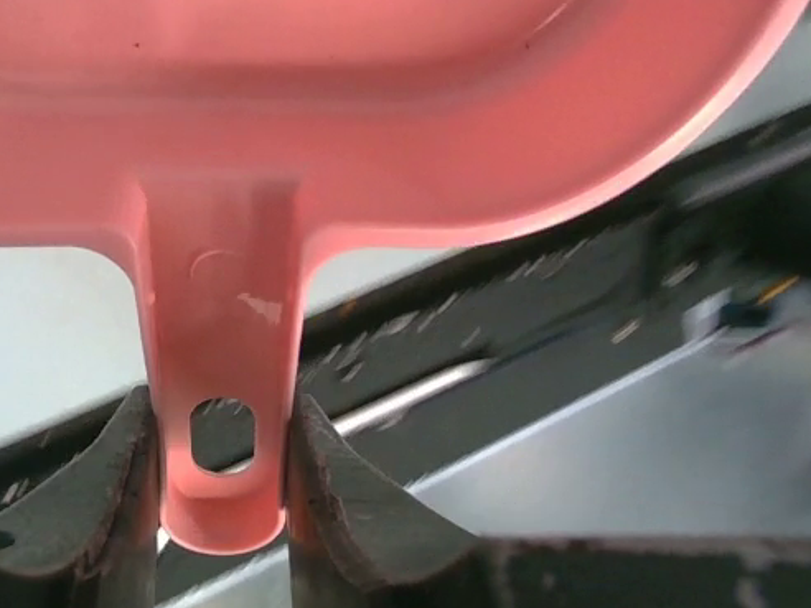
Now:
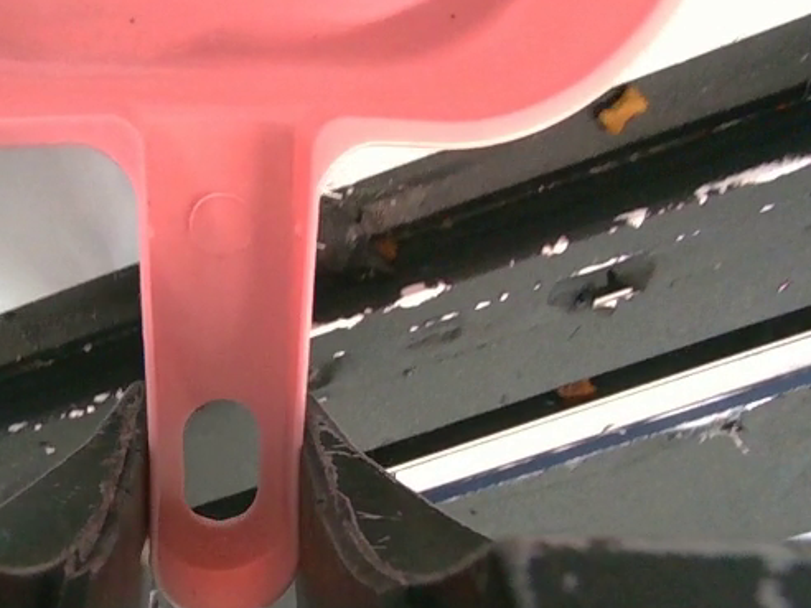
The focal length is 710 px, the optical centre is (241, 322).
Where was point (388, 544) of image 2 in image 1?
on the gripper
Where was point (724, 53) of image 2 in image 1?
[376, 287]
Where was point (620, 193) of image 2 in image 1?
[349, 335]
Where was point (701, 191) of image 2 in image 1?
[375, 333]
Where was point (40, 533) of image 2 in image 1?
on the gripper
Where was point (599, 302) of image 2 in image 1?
[346, 375]
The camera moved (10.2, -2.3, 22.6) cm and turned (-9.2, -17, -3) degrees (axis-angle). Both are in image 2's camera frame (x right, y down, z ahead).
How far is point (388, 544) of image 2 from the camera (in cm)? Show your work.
Same point in image 1: it moves with the camera, so can't triangulate
Depth by eye ≈ 7.2 cm
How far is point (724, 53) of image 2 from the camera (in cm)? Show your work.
Same point in image 1: (376, 287)
Lens distortion: small
Corrected for the turn = (376, 287) rotated by (9.2, 17, 3) degrees = (626, 174)
Parallax in y = 174 - 53 = 121 px
Pixels from centre = 174 - 322 = -148 px
Depth = (focal length * move down - pixels from centre * move ahead) / parallax = (710 * (-2.3) - (-148) * 22.6) / 121 = (-1633 - (-3344.8)) / 121 = 1711.8 / 121 = 14.1 cm
